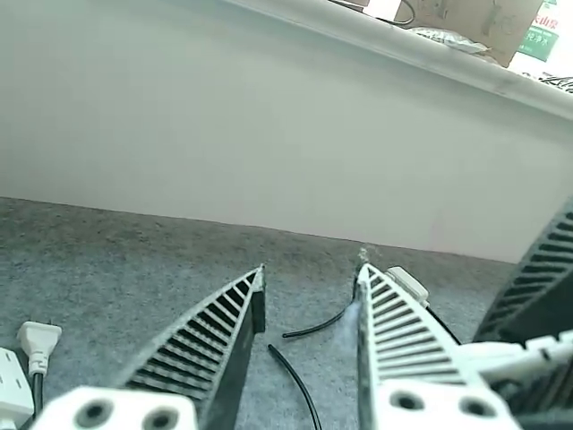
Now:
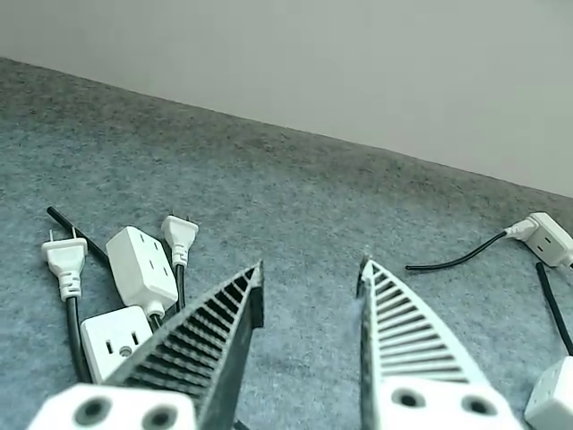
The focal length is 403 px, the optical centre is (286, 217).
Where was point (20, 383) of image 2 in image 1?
out of view
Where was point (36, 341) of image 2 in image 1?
out of view
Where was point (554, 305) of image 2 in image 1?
hidden
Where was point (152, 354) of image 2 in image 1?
on the gripper
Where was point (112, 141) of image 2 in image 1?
out of view
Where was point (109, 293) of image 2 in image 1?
out of view
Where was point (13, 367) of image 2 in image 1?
out of view
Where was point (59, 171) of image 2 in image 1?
out of view
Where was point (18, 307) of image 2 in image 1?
out of view
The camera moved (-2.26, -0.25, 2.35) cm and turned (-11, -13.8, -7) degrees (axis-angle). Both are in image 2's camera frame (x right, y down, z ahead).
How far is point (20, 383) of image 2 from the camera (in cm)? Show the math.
Match in image 1: out of view, so can't triangulate
Depth by eye ≈ 17.9 cm
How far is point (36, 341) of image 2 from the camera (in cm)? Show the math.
Match in image 1: out of view, so can't triangulate
Depth by eye ≈ 19.5 cm
